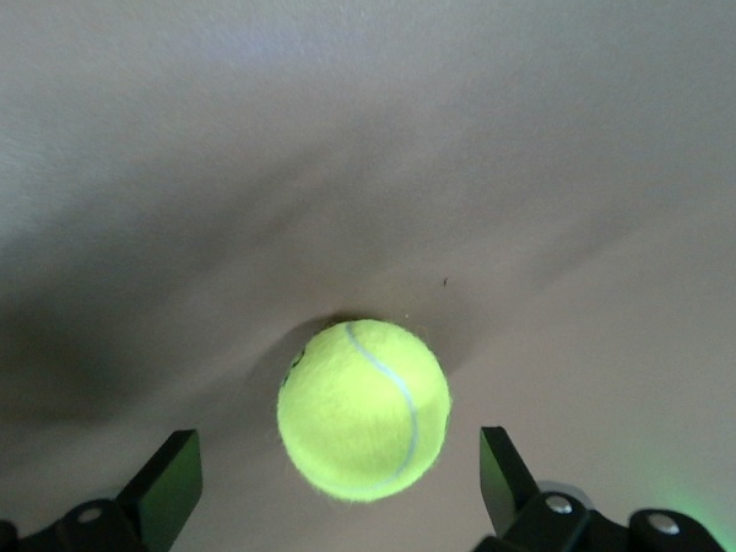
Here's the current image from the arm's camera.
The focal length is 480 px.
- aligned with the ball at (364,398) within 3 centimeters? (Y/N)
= Y
